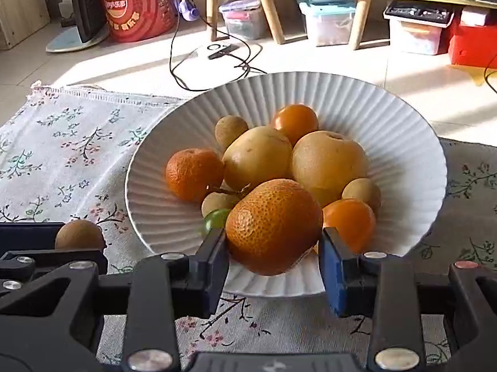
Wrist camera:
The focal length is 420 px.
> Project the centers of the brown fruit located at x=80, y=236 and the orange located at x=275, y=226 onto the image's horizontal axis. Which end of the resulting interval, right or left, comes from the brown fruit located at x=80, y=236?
Left
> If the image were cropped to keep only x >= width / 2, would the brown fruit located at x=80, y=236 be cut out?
Yes
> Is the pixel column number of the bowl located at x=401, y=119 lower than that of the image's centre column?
No
